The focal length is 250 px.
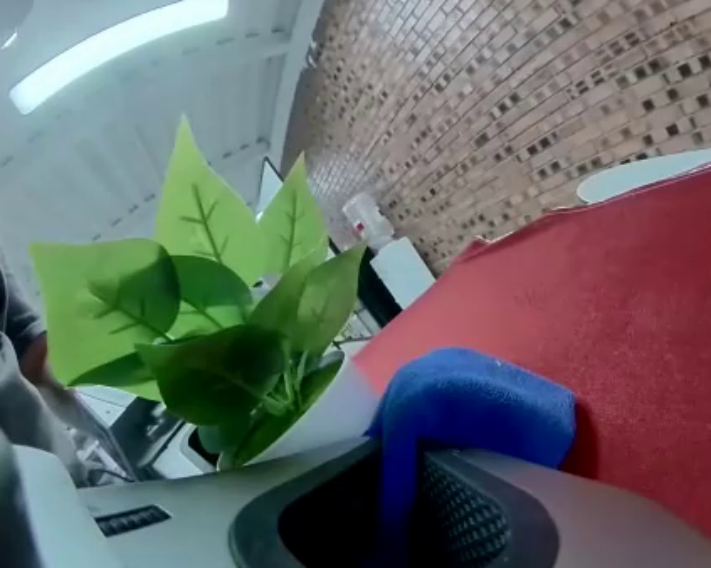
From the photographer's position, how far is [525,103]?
3.121ft

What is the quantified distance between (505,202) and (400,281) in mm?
1029

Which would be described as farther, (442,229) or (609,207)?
(442,229)

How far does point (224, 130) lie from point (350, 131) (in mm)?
1848

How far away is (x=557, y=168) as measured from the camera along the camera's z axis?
0.999 m

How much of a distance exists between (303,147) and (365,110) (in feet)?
3.884

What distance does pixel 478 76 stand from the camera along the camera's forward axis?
104.9cm

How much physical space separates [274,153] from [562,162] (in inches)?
135.48

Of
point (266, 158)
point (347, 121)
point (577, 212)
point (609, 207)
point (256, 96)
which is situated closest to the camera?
point (609, 207)

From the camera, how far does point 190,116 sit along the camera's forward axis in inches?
90.61

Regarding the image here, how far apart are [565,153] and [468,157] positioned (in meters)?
0.574

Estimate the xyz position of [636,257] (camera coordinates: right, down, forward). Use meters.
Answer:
(0.242, -0.030, 0.145)

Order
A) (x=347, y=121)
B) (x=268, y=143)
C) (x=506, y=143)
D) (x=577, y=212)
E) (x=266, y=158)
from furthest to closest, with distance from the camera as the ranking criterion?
(x=268, y=143), (x=347, y=121), (x=266, y=158), (x=506, y=143), (x=577, y=212)

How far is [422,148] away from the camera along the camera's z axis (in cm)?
161.0

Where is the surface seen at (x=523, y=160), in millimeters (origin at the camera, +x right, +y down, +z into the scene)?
(866, -687, 1123)

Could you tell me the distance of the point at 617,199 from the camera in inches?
9.43

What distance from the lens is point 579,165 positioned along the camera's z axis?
2.953ft

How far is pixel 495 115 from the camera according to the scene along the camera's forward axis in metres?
1.108

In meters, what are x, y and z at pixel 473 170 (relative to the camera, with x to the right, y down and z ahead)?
(0.699, -0.717, 1.410)

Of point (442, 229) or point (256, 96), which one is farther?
point (256, 96)

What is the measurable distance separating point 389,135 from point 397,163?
0.223 m

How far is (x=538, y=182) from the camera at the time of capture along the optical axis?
44.05 inches

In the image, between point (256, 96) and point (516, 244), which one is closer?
point (516, 244)
